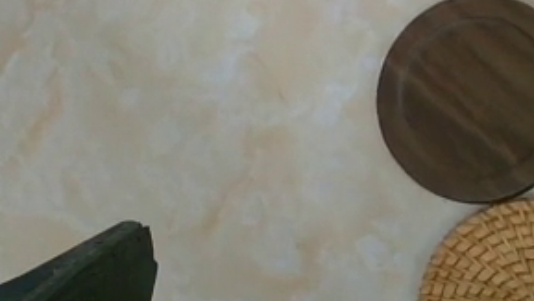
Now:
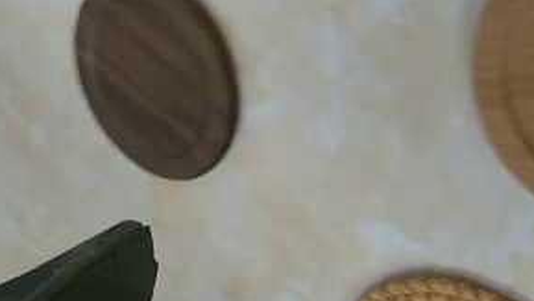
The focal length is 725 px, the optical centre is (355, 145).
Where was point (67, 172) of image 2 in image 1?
[150, 134]
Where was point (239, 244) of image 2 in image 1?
[330, 191]
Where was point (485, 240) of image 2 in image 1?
out of view
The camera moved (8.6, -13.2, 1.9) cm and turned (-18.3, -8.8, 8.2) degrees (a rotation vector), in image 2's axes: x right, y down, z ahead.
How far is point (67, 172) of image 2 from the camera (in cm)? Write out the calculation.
In image 1: (150, 134)
Lens distortion: small
With the camera's turn undone = (150, 134) rotated by (18.3, 8.8, -8.2) degrees = (243, -80)
Shift in y = -80 - 172 = -252 px
Pixels from centre = -80 - 145 = -225 px
Depth = (focal length * move down - pixels from centre * move ahead) / shift = (725 * (-13.2) - (-225) * 1.9) / (-252) = (-9570 - (-427.5)) / (-252) = -9142.5 / (-252) = 36.3 cm
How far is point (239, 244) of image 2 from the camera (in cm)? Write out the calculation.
In image 1: (330, 191)
Lens distortion: small
With the camera's turn undone = (330, 191) rotated by (18.3, 8.8, -8.2) degrees = (433, -50)
Shift in y = -50 - 244 = -294 px
Pixels from centre = -50 - 145 = -195 px
Depth = (focal length * move down - pixels from centre * move ahead) / shift = (725 * (-13.2) - (-195) * 1.9) / (-294) = (-9570 - (-370.5)) / (-294) = -9199.5 / (-294) = 31.3 cm
